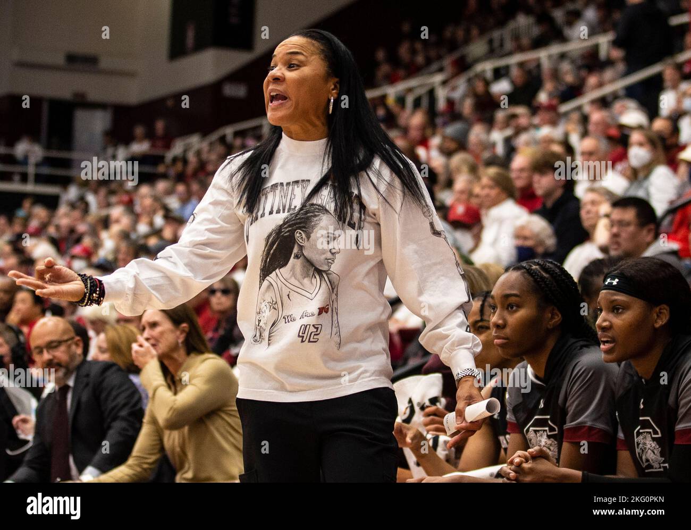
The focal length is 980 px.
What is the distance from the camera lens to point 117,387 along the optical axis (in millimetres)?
4031

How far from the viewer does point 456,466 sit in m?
3.41

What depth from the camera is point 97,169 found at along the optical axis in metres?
12.9

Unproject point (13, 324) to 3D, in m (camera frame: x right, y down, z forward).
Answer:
(-2.11, 0.38, 6.22)

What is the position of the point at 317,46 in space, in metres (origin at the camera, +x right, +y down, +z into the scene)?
(-0.07, -0.50, 2.26)

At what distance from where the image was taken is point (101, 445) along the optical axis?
13.0ft

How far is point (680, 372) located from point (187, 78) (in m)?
15.9

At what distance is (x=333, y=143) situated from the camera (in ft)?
7.34

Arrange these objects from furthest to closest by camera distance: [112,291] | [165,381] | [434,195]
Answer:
[434,195] > [165,381] > [112,291]

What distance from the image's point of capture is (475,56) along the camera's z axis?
46.9ft

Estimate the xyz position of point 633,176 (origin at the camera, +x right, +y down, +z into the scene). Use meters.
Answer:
(1.77, -0.55, 6.01)

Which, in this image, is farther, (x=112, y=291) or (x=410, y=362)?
(x=410, y=362)

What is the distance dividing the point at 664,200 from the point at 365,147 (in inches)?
148

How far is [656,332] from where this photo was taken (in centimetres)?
255

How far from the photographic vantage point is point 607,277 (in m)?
2.68

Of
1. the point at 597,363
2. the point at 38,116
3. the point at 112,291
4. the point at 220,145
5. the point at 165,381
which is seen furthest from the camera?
the point at 38,116

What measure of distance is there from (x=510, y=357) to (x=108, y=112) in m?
17.6

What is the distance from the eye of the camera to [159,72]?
1856 cm

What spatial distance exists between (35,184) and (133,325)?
41.4ft

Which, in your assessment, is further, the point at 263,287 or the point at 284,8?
the point at 284,8

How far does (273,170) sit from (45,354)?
86.6 inches

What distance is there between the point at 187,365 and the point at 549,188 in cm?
292

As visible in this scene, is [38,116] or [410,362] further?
[38,116]
